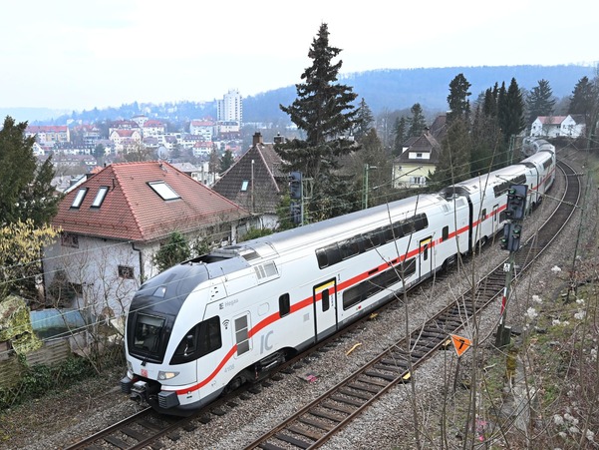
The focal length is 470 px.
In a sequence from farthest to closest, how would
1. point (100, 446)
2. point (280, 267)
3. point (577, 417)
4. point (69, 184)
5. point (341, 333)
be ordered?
1. point (69, 184)
2. point (341, 333)
3. point (280, 267)
4. point (100, 446)
5. point (577, 417)

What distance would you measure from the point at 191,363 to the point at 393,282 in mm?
8731

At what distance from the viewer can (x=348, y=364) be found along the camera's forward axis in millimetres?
12858

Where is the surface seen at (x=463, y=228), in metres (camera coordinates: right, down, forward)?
(7.23, 0.17, 20.68)

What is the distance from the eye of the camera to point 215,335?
33.4 ft

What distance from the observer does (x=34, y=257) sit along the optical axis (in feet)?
54.9

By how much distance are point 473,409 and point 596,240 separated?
2381cm

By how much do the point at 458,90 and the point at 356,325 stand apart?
161ft

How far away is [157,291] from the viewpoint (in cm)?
1039

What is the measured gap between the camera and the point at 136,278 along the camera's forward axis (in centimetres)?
1972

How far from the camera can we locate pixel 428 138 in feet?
182

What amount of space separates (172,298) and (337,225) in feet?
20.4

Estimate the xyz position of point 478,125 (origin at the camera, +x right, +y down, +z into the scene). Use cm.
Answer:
(1846, -1026, 4839)

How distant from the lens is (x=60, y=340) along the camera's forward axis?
43.8 ft

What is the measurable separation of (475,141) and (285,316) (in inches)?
1581

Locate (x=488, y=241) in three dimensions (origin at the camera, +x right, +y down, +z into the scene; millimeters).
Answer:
(10237, 915, 25424)

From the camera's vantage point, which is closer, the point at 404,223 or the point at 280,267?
the point at 280,267

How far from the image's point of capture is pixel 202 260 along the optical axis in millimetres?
11698

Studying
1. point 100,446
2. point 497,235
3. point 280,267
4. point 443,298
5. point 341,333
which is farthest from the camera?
point 497,235

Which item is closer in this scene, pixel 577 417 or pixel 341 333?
pixel 577 417

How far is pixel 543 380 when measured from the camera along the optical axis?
34.0ft

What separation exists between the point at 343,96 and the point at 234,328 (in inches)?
714

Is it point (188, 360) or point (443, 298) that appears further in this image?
point (443, 298)
